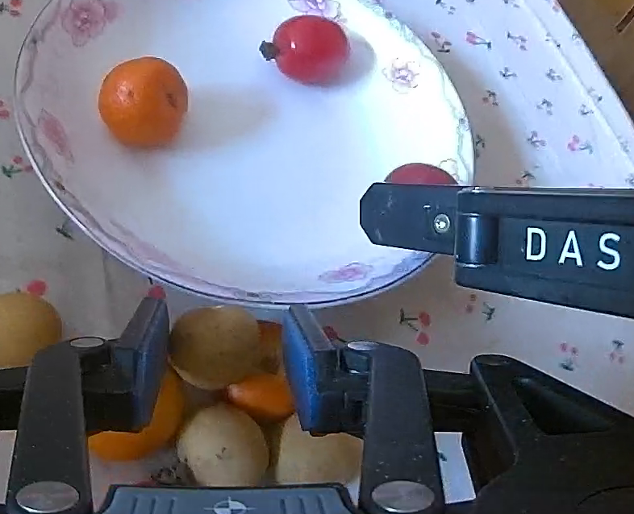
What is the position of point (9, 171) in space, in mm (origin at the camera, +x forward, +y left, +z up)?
(208, 117, 31)

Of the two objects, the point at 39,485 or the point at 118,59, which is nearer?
the point at 39,485

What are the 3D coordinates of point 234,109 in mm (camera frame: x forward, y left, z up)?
(252, 35, 63)

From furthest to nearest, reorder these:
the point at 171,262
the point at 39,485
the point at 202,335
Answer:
the point at 171,262
the point at 202,335
the point at 39,485

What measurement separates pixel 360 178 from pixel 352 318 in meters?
0.063

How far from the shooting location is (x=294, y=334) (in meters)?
0.127

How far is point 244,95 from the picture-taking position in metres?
0.257

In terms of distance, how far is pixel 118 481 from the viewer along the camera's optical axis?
0.570ft

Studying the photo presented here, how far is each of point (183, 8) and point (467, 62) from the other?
169mm

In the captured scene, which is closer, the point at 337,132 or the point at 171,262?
the point at 171,262

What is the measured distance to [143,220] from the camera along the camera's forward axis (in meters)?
0.209

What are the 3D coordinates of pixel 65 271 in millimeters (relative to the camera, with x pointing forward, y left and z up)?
(199, 87, -6)

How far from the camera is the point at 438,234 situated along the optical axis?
161mm

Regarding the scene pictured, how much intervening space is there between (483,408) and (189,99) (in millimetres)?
194

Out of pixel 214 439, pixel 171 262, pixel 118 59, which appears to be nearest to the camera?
pixel 214 439

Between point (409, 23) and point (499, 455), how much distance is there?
305 millimetres

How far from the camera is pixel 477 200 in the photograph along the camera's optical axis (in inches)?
4.68

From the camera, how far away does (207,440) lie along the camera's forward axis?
16.9cm

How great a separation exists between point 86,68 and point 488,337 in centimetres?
20.3

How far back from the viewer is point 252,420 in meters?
0.181

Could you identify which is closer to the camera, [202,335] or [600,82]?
[202,335]

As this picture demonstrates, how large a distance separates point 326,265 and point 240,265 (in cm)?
3.1

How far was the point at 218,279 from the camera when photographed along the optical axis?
20.0 centimetres
